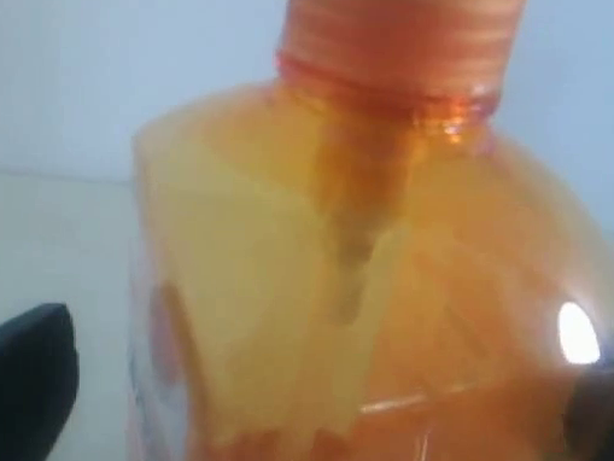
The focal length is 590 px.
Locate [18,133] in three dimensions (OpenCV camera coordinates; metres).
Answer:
(-0.223, -0.076, 0.472)

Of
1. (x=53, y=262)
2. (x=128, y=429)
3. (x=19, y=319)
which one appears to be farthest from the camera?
(x=53, y=262)

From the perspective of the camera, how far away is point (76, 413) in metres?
0.293

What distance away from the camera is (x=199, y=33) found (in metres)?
0.427

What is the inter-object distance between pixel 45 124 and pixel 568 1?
0.398 metres

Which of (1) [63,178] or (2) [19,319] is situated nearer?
(2) [19,319]

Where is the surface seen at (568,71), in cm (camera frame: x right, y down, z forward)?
(19.7, -11.9, 43.9)

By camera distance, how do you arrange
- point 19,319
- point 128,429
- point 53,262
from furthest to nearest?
point 53,262 → point 128,429 → point 19,319

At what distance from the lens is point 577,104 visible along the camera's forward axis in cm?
45.4

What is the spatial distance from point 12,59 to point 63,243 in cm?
14.1

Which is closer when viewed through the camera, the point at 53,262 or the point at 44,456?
the point at 44,456

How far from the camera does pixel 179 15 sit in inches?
16.53

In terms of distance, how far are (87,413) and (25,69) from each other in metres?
0.272

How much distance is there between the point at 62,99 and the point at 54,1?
0.237ft

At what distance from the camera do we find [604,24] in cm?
41.9

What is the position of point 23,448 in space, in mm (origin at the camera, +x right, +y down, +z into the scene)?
(-48, 37, 104)

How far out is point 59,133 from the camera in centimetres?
47.2

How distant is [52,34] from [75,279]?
17.8 centimetres

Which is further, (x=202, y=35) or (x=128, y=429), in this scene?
(x=202, y=35)

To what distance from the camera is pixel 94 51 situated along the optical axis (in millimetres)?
435

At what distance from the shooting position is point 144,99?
0.456 metres

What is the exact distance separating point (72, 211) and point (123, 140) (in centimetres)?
6.8

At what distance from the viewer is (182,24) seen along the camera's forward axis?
0.424m
